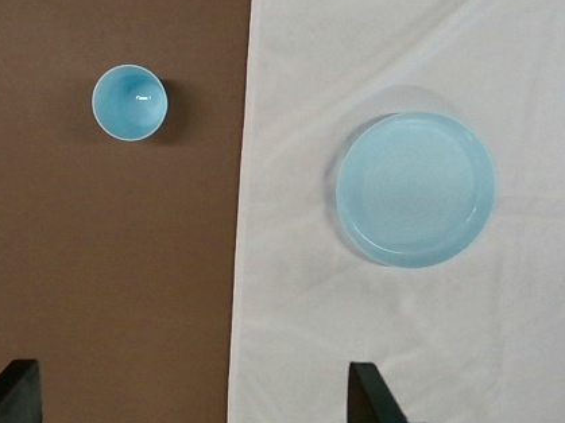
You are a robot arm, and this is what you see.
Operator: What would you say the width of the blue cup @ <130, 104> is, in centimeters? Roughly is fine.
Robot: about 8 centimeters
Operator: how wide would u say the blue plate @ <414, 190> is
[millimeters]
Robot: about 189 millimeters
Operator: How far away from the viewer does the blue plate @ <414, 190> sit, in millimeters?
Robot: about 614 millimeters
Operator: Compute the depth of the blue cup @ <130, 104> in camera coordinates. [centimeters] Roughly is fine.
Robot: about 61 centimeters
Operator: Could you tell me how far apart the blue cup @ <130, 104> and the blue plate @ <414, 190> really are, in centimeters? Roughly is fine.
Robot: about 35 centimeters
